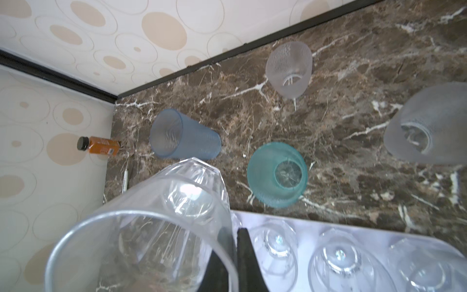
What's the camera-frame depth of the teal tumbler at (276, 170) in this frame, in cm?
roughly 32.7 cm
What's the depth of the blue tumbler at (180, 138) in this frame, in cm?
roughly 27.2 cm
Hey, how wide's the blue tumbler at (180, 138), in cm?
roughly 7.3 cm
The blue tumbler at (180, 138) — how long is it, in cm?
roughly 14.3 cm
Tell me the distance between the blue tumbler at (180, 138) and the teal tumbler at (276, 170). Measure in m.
roughly 0.191 m
